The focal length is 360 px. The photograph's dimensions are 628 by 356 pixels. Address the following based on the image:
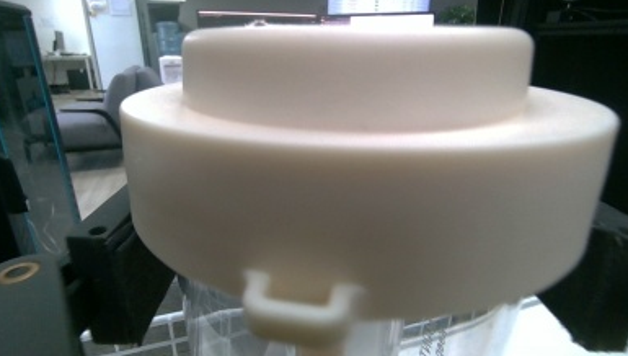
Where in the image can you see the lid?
[364, 159]

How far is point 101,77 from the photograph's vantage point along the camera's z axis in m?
3.272

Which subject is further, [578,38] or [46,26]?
[46,26]

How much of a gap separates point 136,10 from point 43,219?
2599 millimetres

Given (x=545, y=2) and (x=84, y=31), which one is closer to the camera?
(x=545, y=2)

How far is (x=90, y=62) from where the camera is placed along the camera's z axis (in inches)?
132.66

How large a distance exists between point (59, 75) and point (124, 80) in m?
1.595

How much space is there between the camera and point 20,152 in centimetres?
110.3

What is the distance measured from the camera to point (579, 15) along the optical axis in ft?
3.537

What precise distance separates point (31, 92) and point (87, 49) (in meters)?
2.651

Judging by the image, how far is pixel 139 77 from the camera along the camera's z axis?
251.9cm

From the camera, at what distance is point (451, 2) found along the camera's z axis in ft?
10.961

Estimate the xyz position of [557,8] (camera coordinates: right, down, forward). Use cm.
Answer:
(75.5, -52.6, 111.2)

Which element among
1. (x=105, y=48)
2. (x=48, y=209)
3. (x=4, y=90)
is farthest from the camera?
(x=105, y=48)

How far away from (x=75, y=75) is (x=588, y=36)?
4.017 meters

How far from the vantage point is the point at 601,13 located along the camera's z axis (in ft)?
3.458

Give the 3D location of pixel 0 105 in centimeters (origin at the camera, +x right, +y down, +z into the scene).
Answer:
(-93.3, -21.6, 101.2)

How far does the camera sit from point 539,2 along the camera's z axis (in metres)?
1.107
